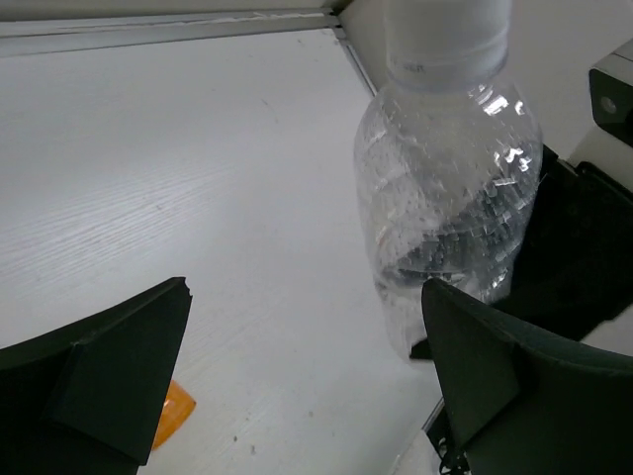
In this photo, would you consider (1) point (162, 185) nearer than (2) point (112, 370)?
No

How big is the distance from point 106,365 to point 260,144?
521mm

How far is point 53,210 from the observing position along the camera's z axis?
0.394m

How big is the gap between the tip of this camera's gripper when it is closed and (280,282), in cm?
39.1

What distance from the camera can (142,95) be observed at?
48.7cm

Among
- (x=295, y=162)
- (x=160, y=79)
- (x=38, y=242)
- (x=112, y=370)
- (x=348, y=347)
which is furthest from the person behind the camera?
(x=295, y=162)

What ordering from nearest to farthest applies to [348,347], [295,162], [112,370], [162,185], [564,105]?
[112,370]
[162,185]
[348,347]
[295,162]
[564,105]

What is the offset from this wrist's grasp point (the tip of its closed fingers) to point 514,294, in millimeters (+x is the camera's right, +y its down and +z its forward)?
(105, 10, 46)

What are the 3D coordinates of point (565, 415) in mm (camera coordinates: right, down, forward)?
(40, 28, 63)

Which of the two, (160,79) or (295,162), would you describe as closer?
(160,79)

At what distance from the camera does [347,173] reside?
0.682 m

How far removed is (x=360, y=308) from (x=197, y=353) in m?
0.268

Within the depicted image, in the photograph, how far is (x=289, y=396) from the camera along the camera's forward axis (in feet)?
1.629

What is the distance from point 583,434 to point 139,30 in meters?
0.619

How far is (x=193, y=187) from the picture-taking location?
49.6 cm

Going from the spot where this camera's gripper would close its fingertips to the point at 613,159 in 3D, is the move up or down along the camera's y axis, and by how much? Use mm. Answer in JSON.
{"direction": "up", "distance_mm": 60}

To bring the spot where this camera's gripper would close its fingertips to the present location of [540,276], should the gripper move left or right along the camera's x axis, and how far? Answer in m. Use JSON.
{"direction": "right", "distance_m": 0.129}

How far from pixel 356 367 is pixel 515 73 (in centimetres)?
59.4

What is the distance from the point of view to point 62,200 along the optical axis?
401mm

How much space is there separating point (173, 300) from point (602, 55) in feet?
2.542

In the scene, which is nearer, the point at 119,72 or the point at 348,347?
the point at 119,72

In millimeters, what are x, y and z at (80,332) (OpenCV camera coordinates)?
(-58, 21, 93)

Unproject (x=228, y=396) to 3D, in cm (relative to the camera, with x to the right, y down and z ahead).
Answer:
(-10.6, 17.9, 45.1)

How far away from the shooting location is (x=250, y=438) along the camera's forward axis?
1.484 ft

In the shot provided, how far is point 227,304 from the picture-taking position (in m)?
0.480

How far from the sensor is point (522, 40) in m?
0.674

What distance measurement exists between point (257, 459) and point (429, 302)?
1.328 ft
